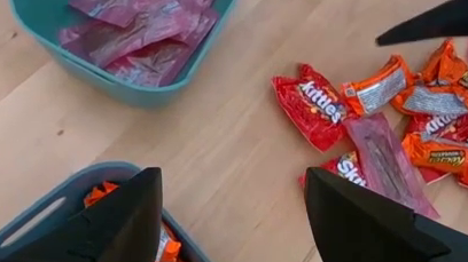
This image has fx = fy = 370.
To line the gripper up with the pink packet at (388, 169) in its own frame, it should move 17 centimetres to the right and 10 centimetres down.
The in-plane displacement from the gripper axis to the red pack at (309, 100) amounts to 9 centimetres to the right and 4 centimetres down.
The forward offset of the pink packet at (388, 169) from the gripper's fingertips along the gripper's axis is 21 centimetres.
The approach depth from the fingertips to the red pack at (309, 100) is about 24 centimetres.
